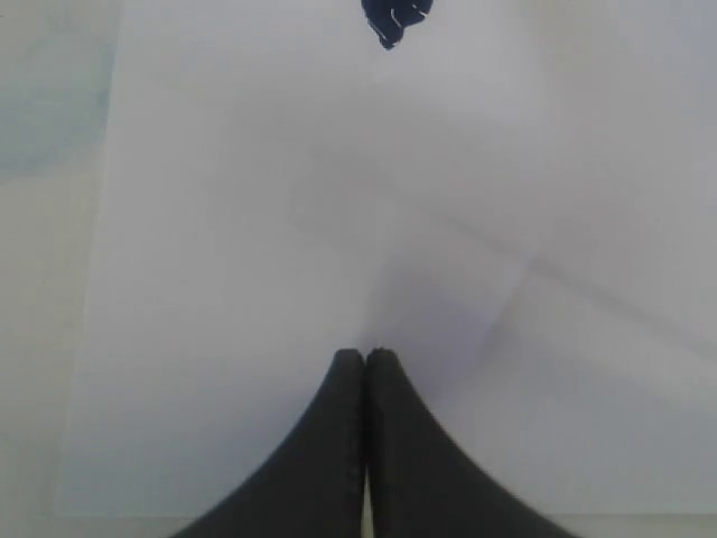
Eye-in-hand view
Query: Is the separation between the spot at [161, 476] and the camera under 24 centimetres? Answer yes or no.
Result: Yes.
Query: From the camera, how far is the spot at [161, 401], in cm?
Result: The spot at [161, 401] sits about 12.8 centimetres away.
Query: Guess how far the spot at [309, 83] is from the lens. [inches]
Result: 5.9 inches from the camera.
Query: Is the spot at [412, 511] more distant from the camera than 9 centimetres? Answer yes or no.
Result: No.
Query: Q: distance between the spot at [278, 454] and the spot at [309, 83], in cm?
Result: Close to 10.3 centimetres.
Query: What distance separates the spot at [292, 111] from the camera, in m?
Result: Depth: 0.147 metres.
